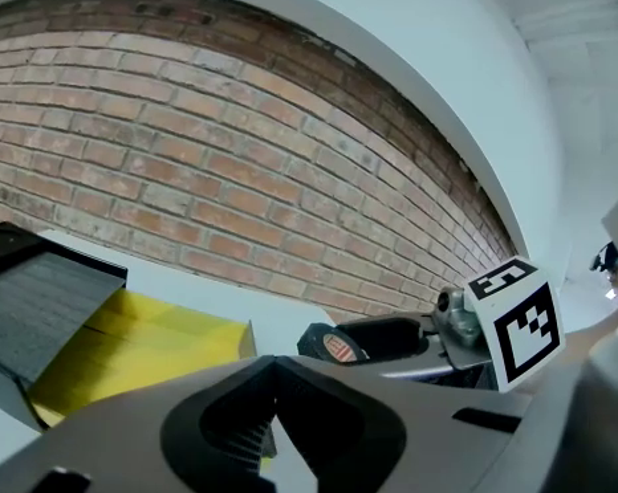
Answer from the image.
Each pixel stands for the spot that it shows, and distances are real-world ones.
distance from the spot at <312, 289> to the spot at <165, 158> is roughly 51.6 centimeters
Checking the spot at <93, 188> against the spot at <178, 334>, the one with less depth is the spot at <178, 334>.
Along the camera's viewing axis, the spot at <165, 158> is 35.9 centimeters out.
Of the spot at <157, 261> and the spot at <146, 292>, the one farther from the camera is the spot at <157, 261>.
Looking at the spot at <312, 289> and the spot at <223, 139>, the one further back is the spot at <312, 289>.
